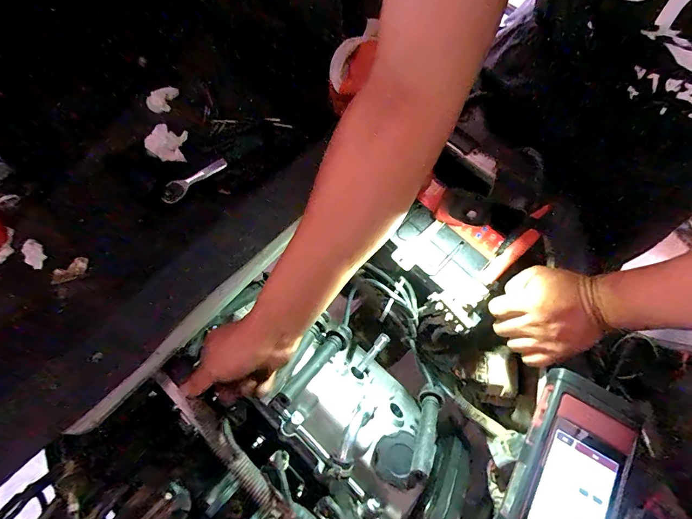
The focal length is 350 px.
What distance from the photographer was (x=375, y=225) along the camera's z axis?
0.338 meters

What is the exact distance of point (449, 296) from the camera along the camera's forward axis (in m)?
0.449

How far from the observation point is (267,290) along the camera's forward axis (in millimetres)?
347

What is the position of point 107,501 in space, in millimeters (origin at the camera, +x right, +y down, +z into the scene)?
(-274, 277, 420)

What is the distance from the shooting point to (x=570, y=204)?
0.450 m

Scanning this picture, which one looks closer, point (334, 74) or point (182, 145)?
point (334, 74)

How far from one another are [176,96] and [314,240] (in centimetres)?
54.6

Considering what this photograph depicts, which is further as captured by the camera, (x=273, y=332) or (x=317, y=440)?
(x=317, y=440)

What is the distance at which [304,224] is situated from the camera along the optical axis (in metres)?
0.345

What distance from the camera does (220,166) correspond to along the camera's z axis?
62.9 cm

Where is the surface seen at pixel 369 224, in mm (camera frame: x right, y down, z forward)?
(23, -34, 336)

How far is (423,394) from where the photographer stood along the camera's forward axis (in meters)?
0.494

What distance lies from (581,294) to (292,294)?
1.014 ft

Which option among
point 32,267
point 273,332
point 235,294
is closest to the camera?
point 273,332

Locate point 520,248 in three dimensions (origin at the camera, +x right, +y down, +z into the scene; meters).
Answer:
(0.215, -0.013, 0.429)

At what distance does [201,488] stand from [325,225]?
14.58 inches

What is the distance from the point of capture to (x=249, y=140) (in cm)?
65.3

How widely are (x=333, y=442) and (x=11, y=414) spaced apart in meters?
0.459

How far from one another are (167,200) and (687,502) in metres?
0.943

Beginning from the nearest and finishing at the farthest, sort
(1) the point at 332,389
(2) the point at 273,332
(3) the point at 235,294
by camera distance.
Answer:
(2) the point at 273,332 < (3) the point at 235,294 < (1) the point at 332,389

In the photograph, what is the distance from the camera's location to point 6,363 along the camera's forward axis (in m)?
0.508

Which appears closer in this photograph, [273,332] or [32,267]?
[273,332]

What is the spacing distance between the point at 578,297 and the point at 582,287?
0.012 m
